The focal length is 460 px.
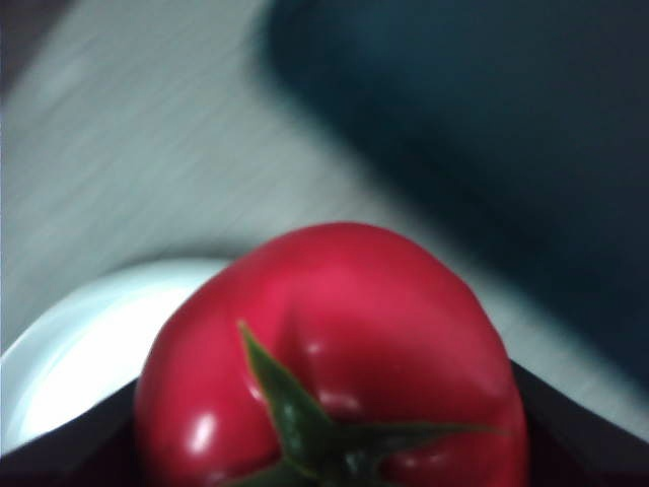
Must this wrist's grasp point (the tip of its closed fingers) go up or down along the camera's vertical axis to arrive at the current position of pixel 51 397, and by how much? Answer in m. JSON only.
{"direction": "down", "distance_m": 0.035}

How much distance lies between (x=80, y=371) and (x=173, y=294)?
55 millimetres

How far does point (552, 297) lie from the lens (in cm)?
19.3

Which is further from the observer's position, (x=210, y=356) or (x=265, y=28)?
(x=265, y=28)

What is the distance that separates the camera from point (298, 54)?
17.6 centimetres

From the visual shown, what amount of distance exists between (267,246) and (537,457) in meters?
0.059

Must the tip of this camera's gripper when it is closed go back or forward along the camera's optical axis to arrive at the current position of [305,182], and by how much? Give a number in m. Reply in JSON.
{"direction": "forward", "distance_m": 0.063}

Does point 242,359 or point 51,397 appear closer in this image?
point 242,359

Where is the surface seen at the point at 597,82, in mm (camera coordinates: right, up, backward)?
(104, 63, -180)

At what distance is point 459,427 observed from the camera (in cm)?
6.6

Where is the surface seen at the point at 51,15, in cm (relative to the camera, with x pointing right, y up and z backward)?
(-10.7, 8.6, -17.4)

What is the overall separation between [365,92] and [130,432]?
14.4 centimetres

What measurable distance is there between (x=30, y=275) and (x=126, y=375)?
5.7 cm

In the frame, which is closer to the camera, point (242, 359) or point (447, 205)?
point (242, 359)

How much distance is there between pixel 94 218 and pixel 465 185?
0.151 m

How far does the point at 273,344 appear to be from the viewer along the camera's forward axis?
0.071 meters

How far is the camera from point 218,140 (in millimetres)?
183

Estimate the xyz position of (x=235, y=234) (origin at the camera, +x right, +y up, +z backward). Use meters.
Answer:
(-0.040, 0.003, -0.189)

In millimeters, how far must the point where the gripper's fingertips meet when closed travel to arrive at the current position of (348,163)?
87

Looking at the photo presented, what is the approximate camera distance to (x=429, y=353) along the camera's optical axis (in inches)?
2.77

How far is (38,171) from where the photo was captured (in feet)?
0.599

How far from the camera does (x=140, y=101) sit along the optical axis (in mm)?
180

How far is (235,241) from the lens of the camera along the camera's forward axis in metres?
0.189

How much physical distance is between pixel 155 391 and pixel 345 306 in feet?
0.110

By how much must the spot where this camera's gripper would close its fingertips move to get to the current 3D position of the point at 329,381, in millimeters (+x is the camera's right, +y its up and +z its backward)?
(-2, 9, 55)
